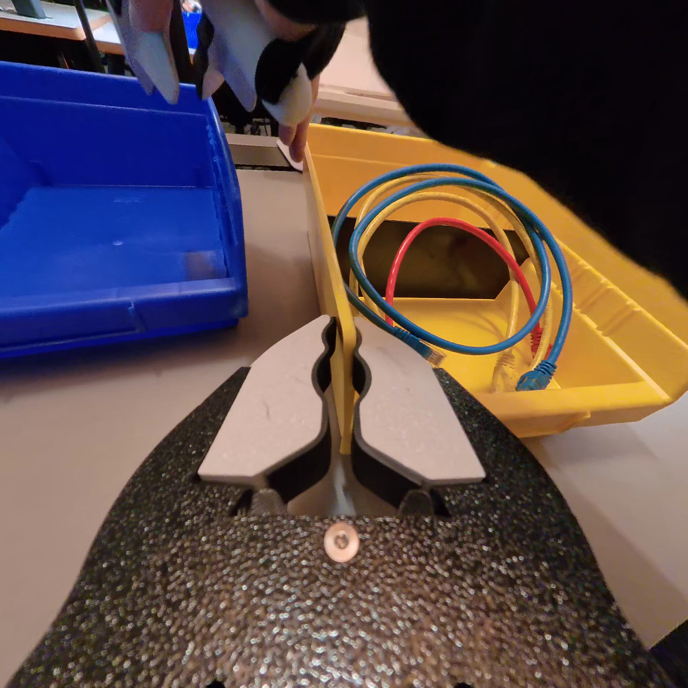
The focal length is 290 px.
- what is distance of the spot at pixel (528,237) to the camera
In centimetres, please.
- The z-distance from the camera to the spot at pixel (528,237) is 21.4 centimetres.
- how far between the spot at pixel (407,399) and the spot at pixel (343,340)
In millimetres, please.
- Between the spot at pixel (407,399) and the spot at pixel (343,340), the distance is 42 millimetres.
